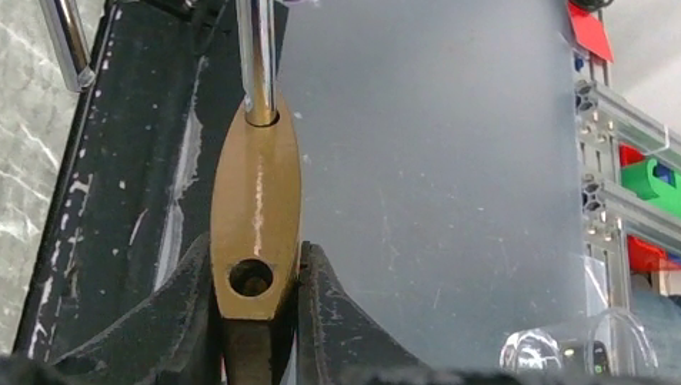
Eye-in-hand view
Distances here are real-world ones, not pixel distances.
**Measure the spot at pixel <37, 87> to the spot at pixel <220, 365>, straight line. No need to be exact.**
301 mm

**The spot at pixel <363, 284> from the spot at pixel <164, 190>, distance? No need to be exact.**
165 mm

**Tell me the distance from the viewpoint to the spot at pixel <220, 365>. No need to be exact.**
108 mm

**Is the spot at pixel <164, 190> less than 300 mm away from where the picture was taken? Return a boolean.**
false

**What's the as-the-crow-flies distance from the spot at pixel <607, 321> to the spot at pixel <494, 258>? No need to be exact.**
111 mm

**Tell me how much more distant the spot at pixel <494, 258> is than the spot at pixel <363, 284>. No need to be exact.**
100 mm

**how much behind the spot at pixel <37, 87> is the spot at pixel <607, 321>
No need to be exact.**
212 mm

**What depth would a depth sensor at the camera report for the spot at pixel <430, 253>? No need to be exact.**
511 mm

